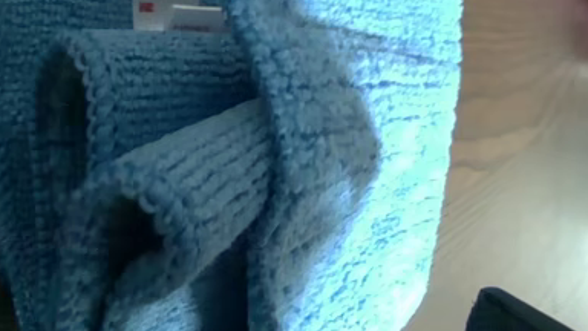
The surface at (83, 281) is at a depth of 0.071 metres.
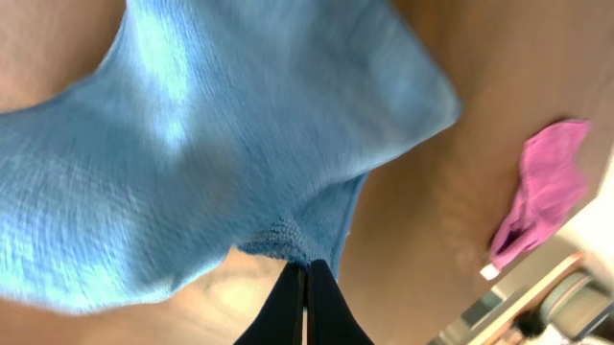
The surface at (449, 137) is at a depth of 0.297 metres.
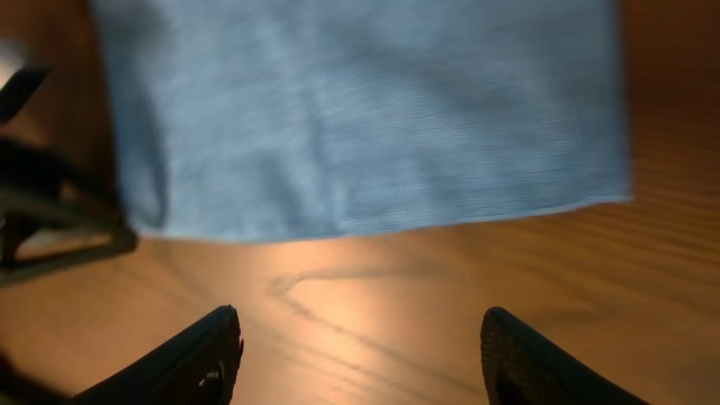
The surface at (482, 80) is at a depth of 0.188 metres.
